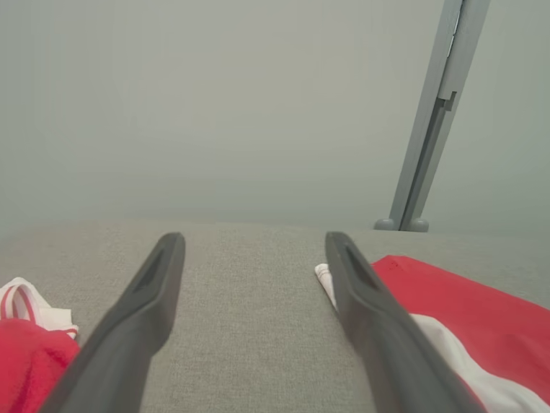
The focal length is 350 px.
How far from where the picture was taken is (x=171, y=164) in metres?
0.689

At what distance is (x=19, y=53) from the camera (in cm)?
58.6

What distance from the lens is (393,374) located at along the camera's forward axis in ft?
0.210

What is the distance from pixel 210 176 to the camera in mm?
704

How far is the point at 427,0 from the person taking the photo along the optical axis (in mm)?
581

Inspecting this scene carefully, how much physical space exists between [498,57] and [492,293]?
0.495 m

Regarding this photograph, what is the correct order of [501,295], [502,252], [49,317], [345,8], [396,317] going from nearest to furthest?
[396,317] → [49,317] → [501,295] → [502,252] → [345,8]

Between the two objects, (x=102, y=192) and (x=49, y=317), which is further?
(x=102, y=192)

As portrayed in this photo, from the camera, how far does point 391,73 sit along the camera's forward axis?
24.83 inches

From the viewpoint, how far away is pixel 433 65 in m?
0.630

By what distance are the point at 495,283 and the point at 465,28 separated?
0.461 metres

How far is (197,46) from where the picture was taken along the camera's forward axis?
1.961ft

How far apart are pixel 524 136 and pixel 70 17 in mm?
837

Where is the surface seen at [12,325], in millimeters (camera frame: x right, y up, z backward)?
(-169, -76, -214)

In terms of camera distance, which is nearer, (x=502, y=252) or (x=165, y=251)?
(x=165, y=251)

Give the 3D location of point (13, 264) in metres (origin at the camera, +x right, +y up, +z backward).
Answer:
(-0.268, -0.059, -0.346)

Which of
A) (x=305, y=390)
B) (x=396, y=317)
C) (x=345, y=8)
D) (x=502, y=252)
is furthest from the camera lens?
(x=345, y=8)

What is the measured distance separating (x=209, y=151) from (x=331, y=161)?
0.238 metres

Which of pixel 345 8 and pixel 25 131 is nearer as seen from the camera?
pixel 345 8

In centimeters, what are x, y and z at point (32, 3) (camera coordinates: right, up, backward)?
(-39.4, 33.1, -55.5)

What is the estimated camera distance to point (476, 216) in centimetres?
76.6

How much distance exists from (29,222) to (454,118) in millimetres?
887

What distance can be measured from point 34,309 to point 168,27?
49.1cm
